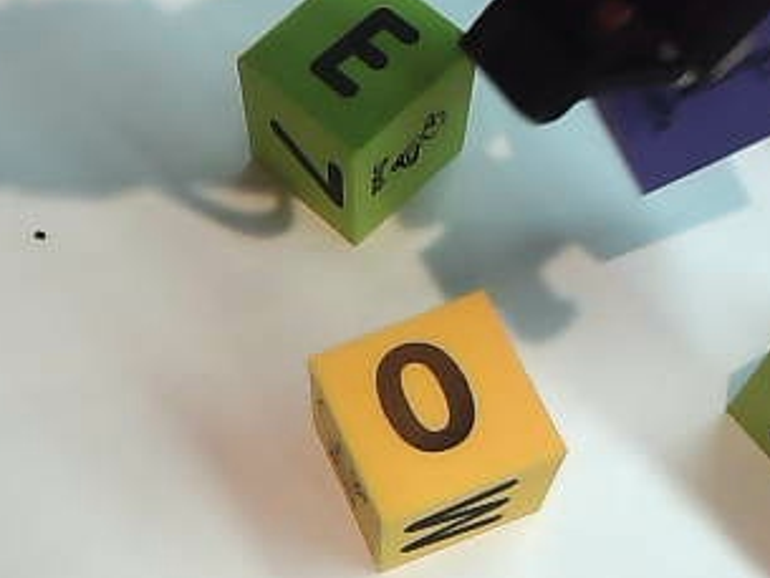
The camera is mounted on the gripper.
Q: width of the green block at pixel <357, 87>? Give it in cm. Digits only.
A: 6.9
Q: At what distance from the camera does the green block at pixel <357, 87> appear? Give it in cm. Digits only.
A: 32.5
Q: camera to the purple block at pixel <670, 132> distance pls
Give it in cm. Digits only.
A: 28.0
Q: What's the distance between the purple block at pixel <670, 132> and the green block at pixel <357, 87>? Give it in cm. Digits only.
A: 8.7
